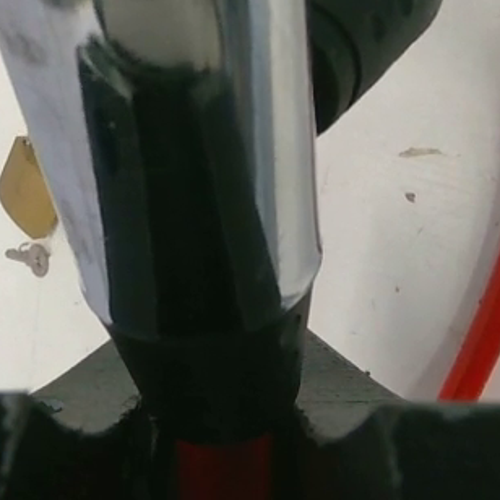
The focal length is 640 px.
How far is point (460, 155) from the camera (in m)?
0.22
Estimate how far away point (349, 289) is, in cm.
25.2
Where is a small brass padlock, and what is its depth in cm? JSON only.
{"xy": [21, 189], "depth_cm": 36.3}
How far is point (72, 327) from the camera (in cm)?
36.8
